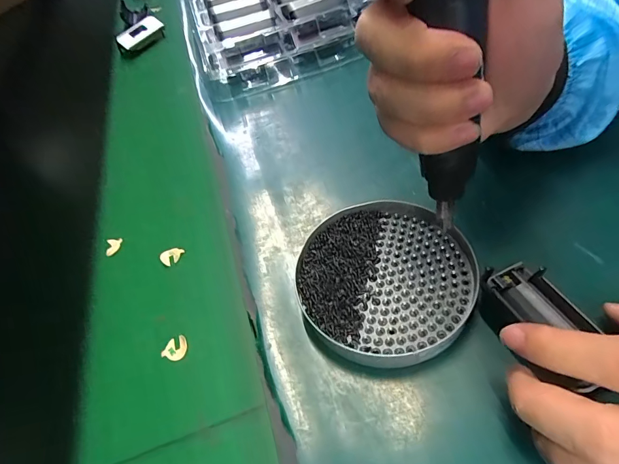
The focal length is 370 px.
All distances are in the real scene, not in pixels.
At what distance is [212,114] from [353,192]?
0.204 m

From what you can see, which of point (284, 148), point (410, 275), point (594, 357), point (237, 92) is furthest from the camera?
point (237, 92)

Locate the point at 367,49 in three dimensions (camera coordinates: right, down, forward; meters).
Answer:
(0.027, -0.084, 0.171)

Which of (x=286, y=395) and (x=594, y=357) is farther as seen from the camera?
(x=286, y=395)

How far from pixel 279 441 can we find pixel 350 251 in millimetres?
123

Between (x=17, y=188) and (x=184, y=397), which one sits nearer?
(x=184, y=397)

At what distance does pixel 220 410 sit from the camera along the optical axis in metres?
0.236

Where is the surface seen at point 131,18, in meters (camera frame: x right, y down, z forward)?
(-0.333, -0.399, 0.700)

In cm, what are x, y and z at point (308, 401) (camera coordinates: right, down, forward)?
(0.0, 10.0, 22.1)

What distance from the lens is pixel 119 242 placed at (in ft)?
1.146

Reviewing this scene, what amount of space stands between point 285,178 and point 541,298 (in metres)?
0.220

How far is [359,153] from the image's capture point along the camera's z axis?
34.1cm

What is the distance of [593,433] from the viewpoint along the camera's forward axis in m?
0.136

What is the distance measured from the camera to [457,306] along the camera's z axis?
8.98 inches

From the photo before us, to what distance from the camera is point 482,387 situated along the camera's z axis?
0.697 ft

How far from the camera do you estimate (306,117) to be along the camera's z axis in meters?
0.398

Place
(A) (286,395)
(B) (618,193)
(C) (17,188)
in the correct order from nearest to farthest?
1. (A) (286,395)
2. (B) (618,193)
3. (C) (17,188)

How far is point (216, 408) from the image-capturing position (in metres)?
0.237

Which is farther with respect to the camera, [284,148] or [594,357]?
[284,148]

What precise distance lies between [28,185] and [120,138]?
412mm

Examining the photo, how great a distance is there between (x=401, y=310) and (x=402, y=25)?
0.156 m

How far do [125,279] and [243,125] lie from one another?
19.4cm

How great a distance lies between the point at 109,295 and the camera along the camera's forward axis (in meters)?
0.313
